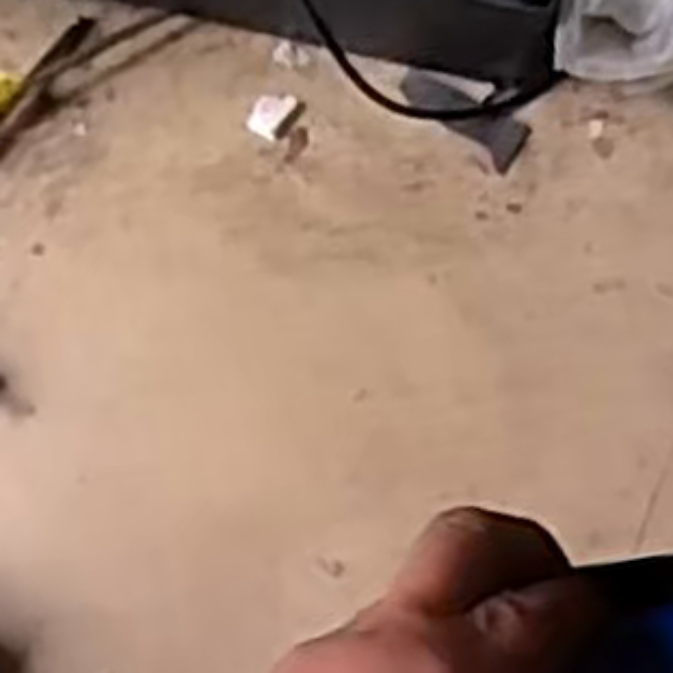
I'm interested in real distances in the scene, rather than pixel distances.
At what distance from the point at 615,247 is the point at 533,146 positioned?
0.069 metres

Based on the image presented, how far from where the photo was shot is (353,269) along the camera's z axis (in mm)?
802

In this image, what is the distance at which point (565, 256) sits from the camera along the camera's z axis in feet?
2.600

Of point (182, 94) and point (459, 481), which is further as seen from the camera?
point (182, 94)

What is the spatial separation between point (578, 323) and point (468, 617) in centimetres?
40.1

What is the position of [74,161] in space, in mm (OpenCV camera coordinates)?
(-132, -89, 838)

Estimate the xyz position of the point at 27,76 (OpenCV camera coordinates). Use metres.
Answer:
(-0.157, -0.132, 0.846)

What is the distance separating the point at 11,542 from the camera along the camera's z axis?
77.0 cm

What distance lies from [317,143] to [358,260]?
0.221 ft

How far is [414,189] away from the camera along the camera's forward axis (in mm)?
814

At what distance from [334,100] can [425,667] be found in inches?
19.80

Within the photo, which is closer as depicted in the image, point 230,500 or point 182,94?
point 230,500

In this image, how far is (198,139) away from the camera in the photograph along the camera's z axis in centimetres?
83.7

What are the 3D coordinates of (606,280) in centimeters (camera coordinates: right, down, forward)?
(13.0, -2.7, 78.6)

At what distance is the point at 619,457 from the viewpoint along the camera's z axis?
763 millimetres

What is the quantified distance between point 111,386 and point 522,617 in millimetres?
415

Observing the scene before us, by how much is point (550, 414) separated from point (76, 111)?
28.8cm

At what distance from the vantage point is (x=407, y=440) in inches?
30.18

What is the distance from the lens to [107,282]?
0.808m

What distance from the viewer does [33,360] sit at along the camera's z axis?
2.622 ft
